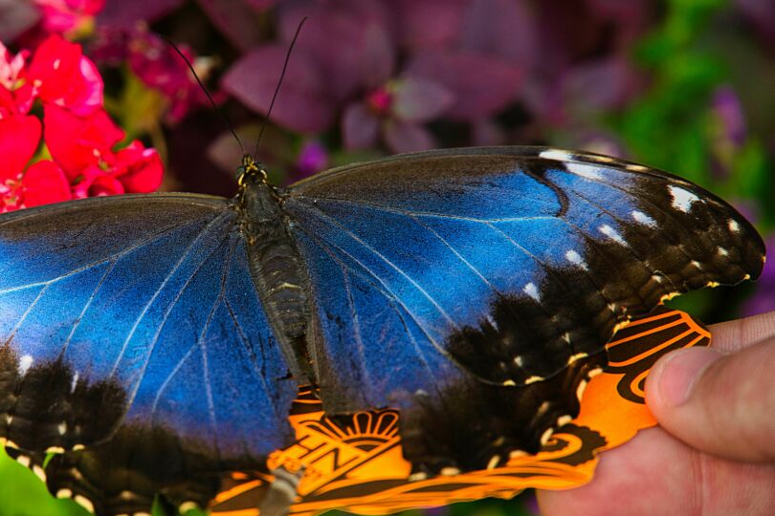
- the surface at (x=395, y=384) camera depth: 16.8cm.
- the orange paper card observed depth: 17.0cm.
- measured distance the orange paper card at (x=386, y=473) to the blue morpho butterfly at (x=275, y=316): 2.6cm.
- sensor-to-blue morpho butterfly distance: 17.3cm.
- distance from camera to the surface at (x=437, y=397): 16.7cm.
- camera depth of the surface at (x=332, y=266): 17.8cm.
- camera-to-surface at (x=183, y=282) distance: 17.5cm.
